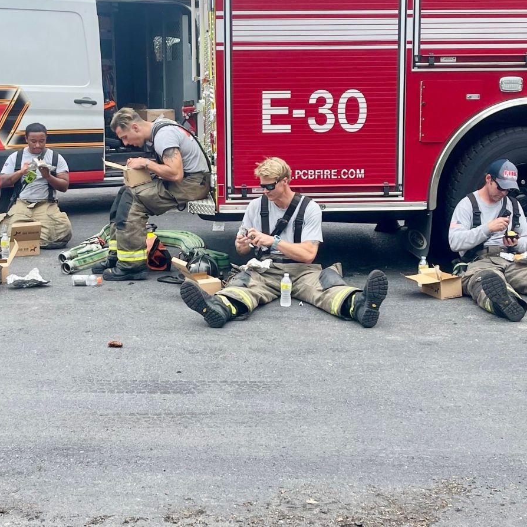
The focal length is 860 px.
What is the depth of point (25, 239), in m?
7.83
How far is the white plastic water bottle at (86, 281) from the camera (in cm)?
667.6
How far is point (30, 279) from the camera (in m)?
6.57
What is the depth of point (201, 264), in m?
6.49
